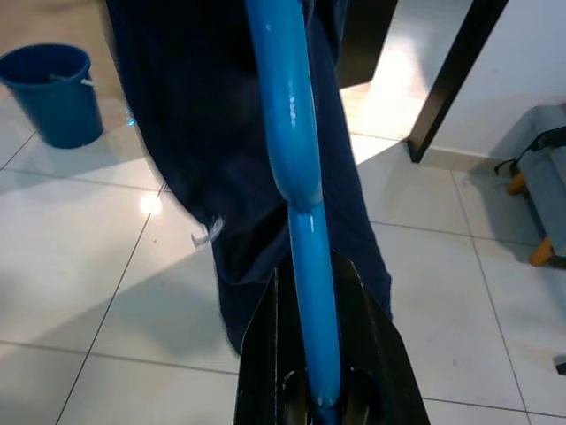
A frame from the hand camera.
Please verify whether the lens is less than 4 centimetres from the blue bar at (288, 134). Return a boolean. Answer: False
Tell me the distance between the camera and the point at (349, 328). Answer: 7.1 centimetres
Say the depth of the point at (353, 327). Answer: 7.2 centimetres
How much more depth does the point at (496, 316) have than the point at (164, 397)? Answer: 15.2 centimetres
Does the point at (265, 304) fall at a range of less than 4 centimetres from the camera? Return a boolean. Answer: False
